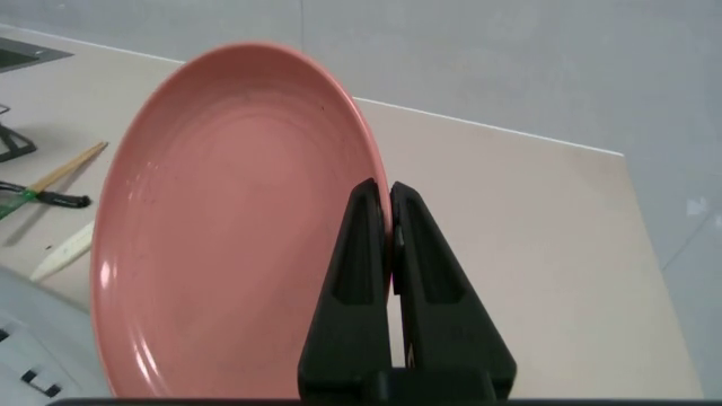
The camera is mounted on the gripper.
- Estimate the camera's range to the surface at (547, 112). In millimeters, please.
- 615 mm, roughly.
- Estimate the camera's range to the surface at (167, 210). In millimeters, please.
- 175 mm, roughly.
- Estimate the camera's range to the surface at (304, 243). In millimeters, please.
- 146 mm, roughly.
- Estimate the camera's range to the surface at (501, 201). In millimeters, please.
- 486 mm, roughly.
- Estimate the camera's range to the surface at (695, 144). In millimeters, please.
- 558 mm, roughly.
